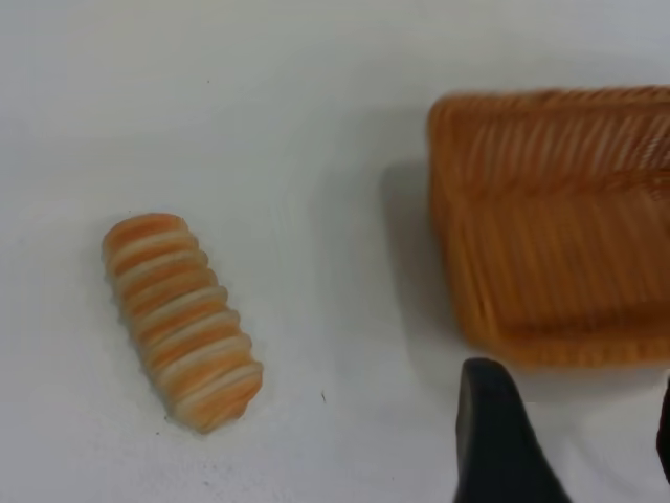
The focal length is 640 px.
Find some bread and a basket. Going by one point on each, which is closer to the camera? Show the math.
Bread: at (194, 348), depth ≈ 38.2 cm
Basket: at (550, 180), depth ≈ 52.4 cm
Depths: 38.2 < 52.4
Answer: bread
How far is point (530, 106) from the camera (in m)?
0.474
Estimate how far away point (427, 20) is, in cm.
63.2
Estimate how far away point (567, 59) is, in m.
0.663
